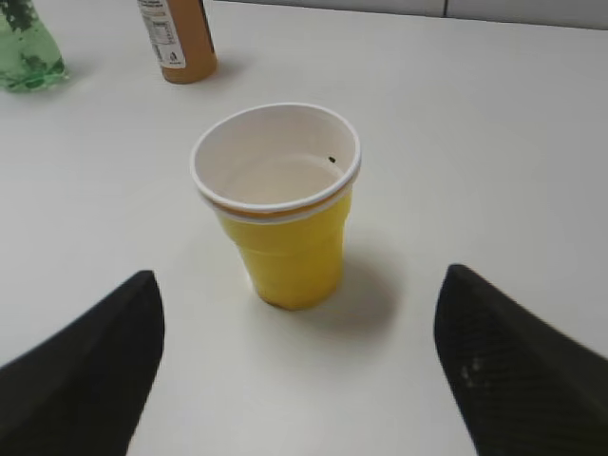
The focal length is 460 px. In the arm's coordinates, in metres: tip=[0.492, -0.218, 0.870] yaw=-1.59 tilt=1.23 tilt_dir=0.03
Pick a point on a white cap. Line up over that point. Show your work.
White cap: pixel (275, 157)
Where the gripper would land: (331, 444)
Offset right in the picture ~ -0.015 m
Offset up in the picture ~ 0.111 m
Picture right, in the arm's axes = (cos(yaw), sin(yaw)) = (cos(-1.59), sin(-1.59)) = (-0.019, -1.000)
Picture up, in the arm's axes = (-sin(yaw), cos(yaw)) = (1.000, -0.019)
Move = offset right * picture right + offset up * picture up = -0.015 * (-0.019, -1.000) + 0.111 * (1.000, -0.019) = (0.111, 0.013) m
New position = tip + move = (0.492, -0.218) + (0.111, 0.013) = (0.603, -0.205) m
Distance to move = sqrt(0.111**2 + 0.013**2) = 0.112 m
Lined up already (within 0.02 m)? 0.112 >= 0.02, so no
